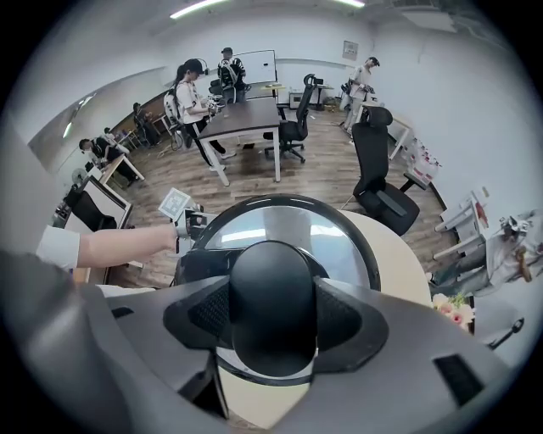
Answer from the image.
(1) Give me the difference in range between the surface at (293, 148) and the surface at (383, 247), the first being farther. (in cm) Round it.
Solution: ~159 cm
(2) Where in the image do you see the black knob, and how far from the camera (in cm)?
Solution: (271, 280), 9 cm
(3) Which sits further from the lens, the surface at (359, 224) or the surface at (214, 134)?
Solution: the surface at (214, 134)
